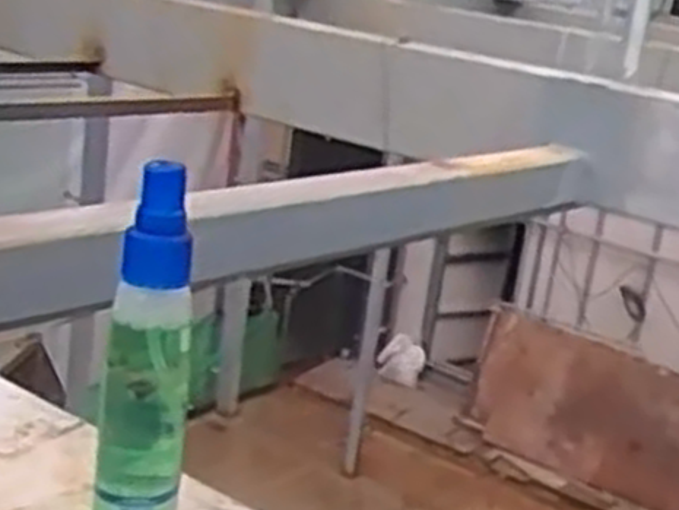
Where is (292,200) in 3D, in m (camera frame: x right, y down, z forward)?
(-0.067, -0.077, 1.633)

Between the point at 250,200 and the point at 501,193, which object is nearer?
the point at 250,200

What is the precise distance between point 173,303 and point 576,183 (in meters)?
1.882

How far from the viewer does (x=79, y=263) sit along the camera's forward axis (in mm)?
1247

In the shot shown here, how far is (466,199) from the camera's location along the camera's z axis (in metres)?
1.893

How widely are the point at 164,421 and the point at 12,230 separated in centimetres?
93.2

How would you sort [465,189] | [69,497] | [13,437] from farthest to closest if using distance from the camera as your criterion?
[465,189] → [13,437] → [69,497]

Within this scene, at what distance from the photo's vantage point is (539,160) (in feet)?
7.091

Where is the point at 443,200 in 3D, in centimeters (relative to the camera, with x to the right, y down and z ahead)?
(17.0, -8.8, 185.9)

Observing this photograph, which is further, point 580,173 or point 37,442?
point 580,173

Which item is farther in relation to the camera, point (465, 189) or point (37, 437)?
point (465, 189)

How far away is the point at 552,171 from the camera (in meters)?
2.137

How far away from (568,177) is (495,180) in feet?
0.882

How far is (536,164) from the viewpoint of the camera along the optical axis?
2152mm

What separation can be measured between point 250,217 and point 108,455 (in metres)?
1.112

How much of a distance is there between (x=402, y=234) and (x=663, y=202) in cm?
61.2

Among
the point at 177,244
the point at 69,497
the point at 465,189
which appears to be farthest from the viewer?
the point at 465,189

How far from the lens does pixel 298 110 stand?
2703mm

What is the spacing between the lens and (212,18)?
9.440ft

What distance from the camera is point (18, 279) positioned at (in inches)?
48.39

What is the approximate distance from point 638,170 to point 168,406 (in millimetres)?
1857

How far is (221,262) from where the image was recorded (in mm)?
1500

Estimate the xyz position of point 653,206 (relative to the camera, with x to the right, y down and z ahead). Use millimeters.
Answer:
(606, -93, 2190)
